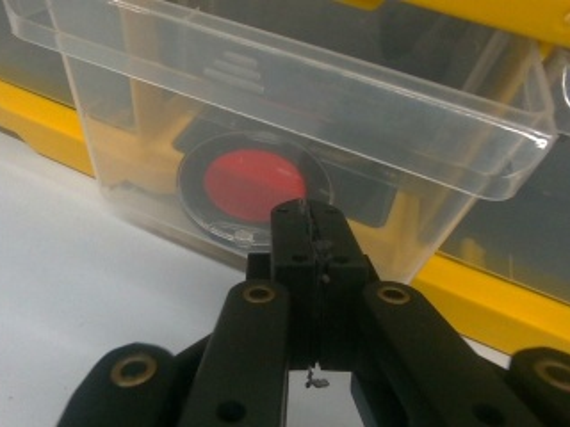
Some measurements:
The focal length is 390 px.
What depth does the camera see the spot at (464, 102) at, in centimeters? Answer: The spot at (464, 102) sits about 8.2 centimeters away.
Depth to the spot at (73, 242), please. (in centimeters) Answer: Its depth is about 15.8 centimeters.
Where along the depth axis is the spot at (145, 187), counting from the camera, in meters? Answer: Somewhere near 0.152 meters.
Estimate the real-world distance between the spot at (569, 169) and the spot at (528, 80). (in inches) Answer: Around 1.4 inches, point to point.
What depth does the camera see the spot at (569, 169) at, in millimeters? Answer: Its depth is about 113 millimeters.
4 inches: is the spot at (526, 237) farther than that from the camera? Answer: yes
